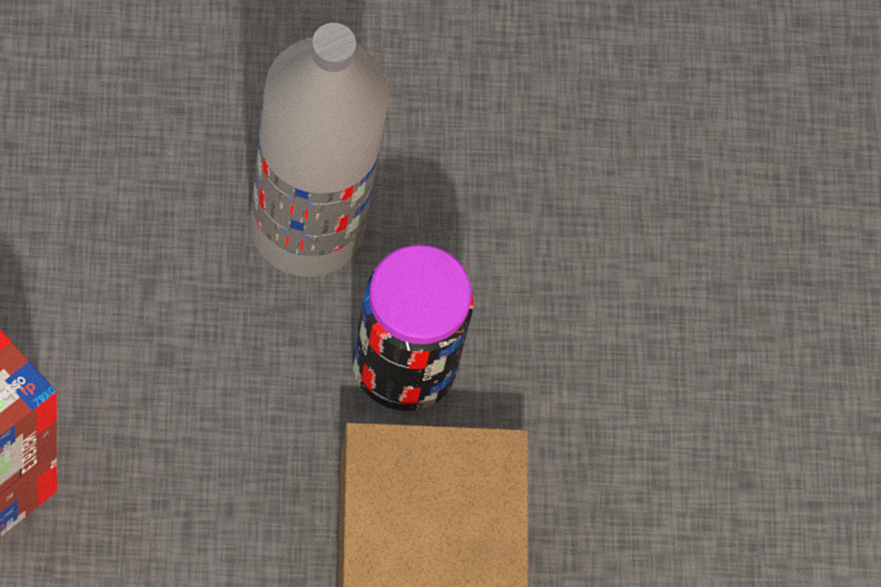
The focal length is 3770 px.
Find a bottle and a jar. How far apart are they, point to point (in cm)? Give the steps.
Bottle: at (317, 152), depth ≈ 265.5 cm
Jar: at (412, 327), depth ≈ 269.4 cm
Offset across the image ≈ 14.1 cm
Depth offset = 269.4 − 265.5 = 3.9 cm
Distance = √(offset across the image² + depth offset²) = √(14.1² + 3.9²) = 14.6 cm
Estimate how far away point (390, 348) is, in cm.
271.7
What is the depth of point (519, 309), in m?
2.866
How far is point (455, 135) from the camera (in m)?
2.918
